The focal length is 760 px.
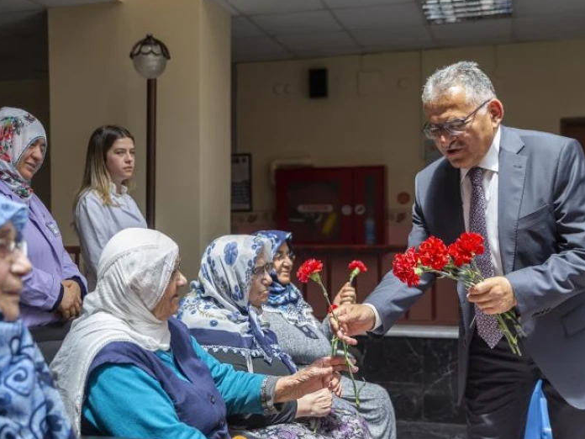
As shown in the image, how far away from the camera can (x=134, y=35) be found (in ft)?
16.0

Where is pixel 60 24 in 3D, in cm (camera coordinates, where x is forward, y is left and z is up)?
(501, 155, 130)

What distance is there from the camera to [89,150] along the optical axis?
376 cm

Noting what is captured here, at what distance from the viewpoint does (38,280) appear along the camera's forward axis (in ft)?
9.41

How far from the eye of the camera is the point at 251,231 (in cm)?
712

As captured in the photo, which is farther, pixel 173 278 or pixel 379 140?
pixel 379 140

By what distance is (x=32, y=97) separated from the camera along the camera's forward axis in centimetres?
736

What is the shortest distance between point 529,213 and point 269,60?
16.9 ft

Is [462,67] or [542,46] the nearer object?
[462,67]

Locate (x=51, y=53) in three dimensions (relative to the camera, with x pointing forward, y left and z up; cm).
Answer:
(505, 162, 112)

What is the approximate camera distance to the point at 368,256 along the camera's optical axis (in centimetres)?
655

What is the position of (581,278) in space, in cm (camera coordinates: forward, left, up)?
(191, -71, -15)

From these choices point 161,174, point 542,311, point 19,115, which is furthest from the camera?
point 161,174

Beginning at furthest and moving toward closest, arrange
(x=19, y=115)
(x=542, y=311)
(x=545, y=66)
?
(x=545, y=66) → (x=19, y=115) → (x=542, y=311)

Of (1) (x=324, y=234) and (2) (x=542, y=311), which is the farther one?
(1) (x=324, y=234)

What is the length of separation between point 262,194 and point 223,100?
199cm

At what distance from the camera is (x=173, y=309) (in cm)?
207

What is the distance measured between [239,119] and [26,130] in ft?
13.6

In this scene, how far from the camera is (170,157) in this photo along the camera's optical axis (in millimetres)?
4881

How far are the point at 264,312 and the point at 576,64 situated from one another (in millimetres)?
4289

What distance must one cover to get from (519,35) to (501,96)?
59 cm

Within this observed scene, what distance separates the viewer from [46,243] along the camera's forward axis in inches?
121

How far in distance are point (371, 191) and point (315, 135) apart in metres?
0.73
